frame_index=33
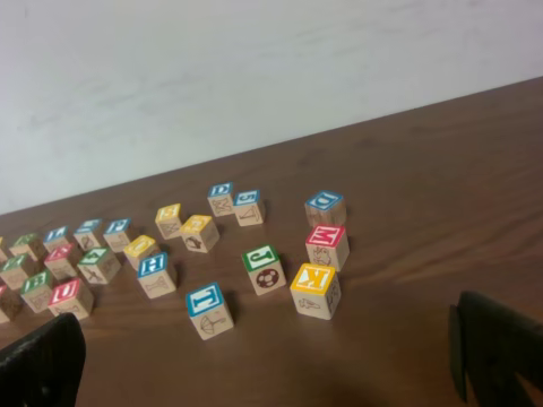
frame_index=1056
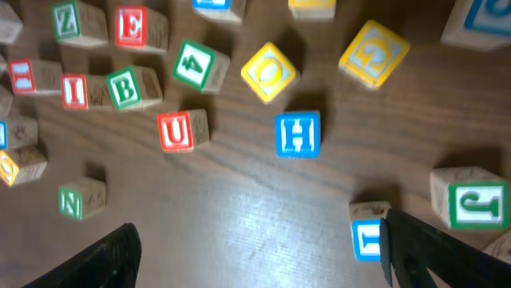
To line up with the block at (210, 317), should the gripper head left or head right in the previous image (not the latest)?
left
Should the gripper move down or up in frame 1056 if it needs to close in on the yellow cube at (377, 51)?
up
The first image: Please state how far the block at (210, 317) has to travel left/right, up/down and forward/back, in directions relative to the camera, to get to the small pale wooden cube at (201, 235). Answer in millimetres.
24 mm to the left; 59 mm up; 101 mm forward
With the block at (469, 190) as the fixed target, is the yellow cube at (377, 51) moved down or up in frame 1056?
down
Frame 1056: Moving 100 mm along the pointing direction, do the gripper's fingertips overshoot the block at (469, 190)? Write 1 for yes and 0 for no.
1
